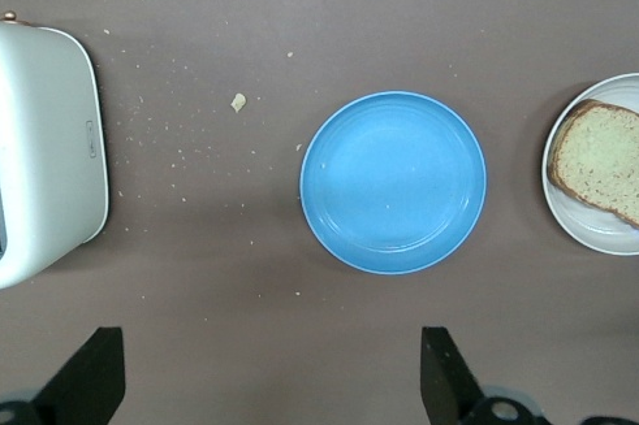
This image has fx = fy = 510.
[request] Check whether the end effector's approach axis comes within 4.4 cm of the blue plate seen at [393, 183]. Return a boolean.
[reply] false
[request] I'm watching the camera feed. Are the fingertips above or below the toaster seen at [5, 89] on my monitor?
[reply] below
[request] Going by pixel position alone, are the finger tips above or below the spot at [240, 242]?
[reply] below
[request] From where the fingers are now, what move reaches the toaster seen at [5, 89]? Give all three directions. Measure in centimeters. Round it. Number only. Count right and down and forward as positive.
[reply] (-22, -9, +23)
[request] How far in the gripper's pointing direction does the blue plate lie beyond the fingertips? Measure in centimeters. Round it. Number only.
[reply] 39
